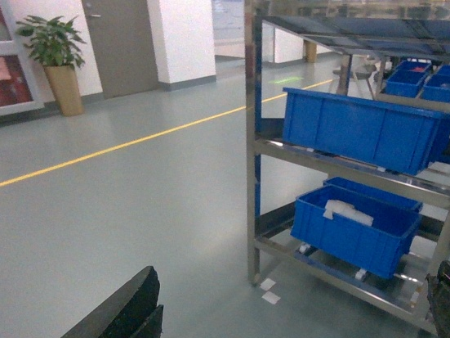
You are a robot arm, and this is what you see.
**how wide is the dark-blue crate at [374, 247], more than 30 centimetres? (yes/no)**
Yes.

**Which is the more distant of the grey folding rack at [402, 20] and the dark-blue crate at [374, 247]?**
The dark-blue crate.

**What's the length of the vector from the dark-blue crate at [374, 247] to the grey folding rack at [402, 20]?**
0.683 metres.

